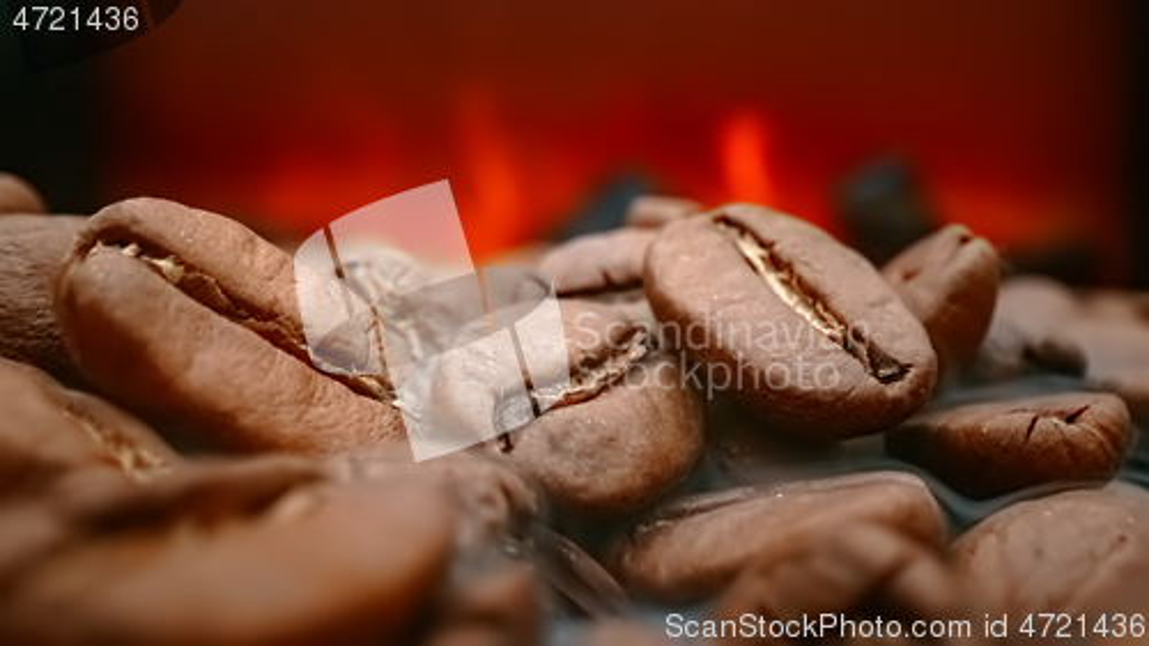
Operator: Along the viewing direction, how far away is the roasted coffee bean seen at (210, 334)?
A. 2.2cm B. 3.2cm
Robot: B. 3.2cm
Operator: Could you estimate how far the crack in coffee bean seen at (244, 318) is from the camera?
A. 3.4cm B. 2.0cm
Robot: A. 3.4cm
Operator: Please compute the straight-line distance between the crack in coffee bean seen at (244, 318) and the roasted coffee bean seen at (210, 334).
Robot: 0.2cm.
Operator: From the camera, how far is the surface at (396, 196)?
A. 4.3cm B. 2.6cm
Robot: A. 4.3cm
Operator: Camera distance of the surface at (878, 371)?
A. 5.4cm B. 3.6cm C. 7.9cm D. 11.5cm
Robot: B. 3.6cm
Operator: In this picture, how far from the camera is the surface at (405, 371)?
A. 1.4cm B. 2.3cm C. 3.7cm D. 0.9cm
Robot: C. 3.7cm
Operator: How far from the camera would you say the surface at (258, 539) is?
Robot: 2.4cm.
